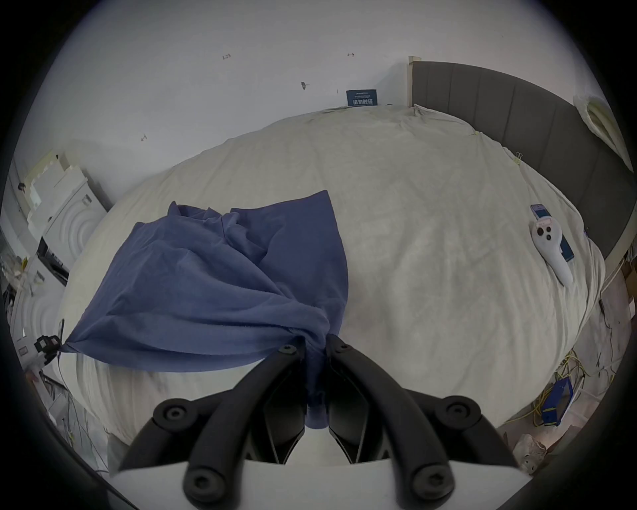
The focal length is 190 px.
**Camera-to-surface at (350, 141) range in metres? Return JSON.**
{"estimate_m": 0.447}

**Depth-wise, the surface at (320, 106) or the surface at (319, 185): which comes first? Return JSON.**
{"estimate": "surface at (319, 185)"}

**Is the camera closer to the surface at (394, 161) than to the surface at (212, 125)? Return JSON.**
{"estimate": true}

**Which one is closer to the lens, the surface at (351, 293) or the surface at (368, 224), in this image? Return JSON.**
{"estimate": "surface at (351, 293)"}

